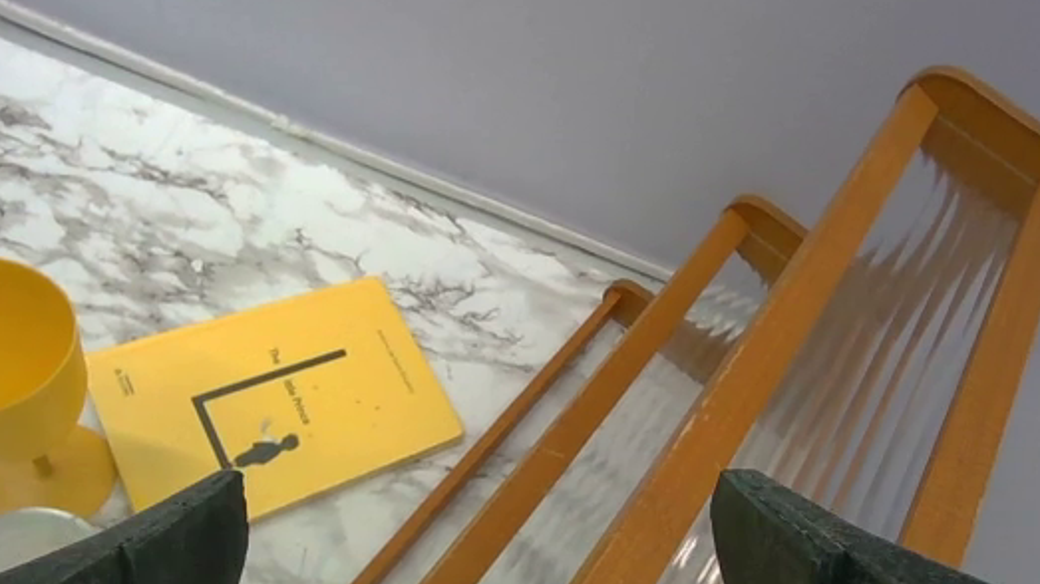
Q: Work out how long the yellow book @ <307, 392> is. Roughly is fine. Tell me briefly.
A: About 213 millimeters, I think.
